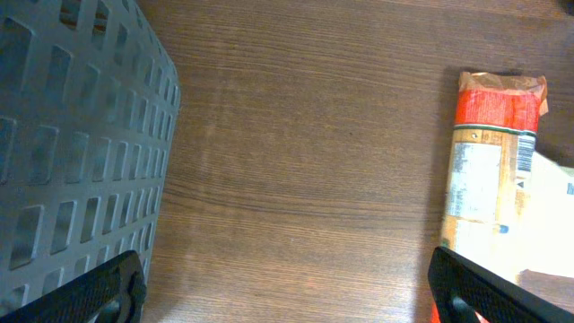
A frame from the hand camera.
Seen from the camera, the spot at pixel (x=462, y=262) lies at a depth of eight centimetres.
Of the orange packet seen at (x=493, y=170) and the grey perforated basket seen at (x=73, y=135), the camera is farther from the orange packet.
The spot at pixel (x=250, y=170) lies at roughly thirty-four centimetres from the camera.
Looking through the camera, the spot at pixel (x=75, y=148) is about seventeen centimetres away.
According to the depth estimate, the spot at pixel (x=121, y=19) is twenty centimetres from the camera.
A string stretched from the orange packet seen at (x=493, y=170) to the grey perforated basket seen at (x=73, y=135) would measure thirty-seven centimetres.
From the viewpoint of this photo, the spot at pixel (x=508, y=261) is thirty-one centimetres away.
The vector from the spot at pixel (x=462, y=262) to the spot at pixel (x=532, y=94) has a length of thirty-four centimetres.
